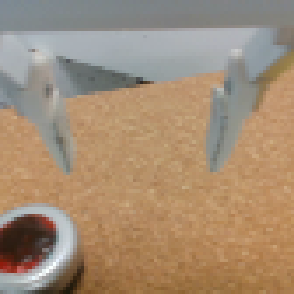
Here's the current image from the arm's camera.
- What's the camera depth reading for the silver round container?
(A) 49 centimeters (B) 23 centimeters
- B
